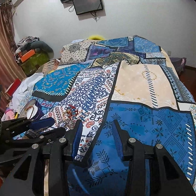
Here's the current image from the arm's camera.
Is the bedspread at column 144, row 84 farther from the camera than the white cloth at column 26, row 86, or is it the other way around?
white cloth
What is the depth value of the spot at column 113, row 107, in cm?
17.9
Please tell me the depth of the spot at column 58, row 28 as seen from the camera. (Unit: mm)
1154
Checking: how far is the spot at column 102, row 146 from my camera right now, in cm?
11.6
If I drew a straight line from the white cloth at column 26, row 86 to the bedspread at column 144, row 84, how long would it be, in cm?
93.6
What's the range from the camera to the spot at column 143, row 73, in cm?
27.8
